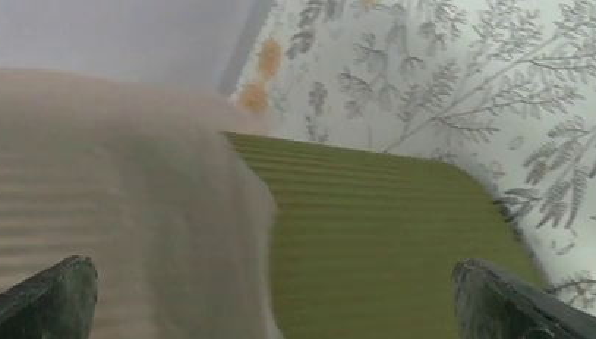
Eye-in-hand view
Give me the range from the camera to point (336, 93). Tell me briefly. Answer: Relative to the camera, point (336, 93) sits at a depth of 0.422m.
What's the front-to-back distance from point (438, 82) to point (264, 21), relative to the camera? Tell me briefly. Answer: The difference in camera distance, point (264, 21) minus point (438, 82), is 0.137m.
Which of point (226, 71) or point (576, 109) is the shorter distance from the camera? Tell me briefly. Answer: Weighing point (226, 71) against point (576, 109) for camera distance, the nearer is point (576, 109).
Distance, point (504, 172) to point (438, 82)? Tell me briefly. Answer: The 3D distance between point (504, 172) and point (438, 82) comes to 0.066m.
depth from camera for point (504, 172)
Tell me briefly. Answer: In camera coordinates, point (504, 172) has a depth of 0.322m.
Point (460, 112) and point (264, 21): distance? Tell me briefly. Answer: The segment joining point (460, 112) and point (264, 21) has a length of 0.206m.
